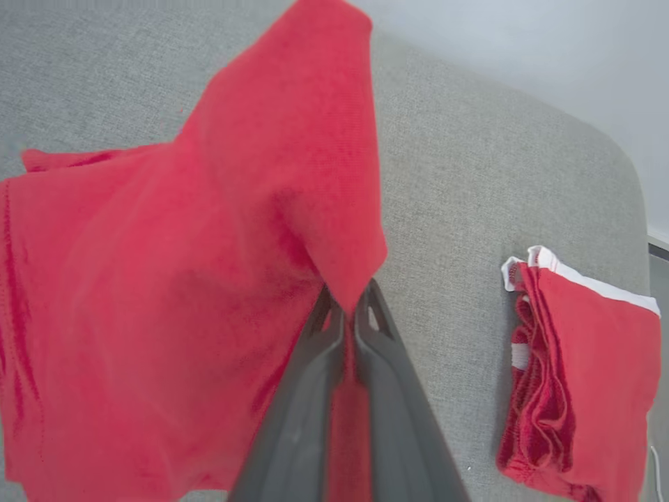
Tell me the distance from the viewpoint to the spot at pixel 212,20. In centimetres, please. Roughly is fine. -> 28 centimetres
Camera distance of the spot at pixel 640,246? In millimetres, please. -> 319 millimetres
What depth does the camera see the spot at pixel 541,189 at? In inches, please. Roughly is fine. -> 12 inches
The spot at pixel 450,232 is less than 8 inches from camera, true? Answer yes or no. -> no
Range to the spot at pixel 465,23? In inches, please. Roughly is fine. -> 17 inches
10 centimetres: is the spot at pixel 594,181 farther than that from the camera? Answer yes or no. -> yes
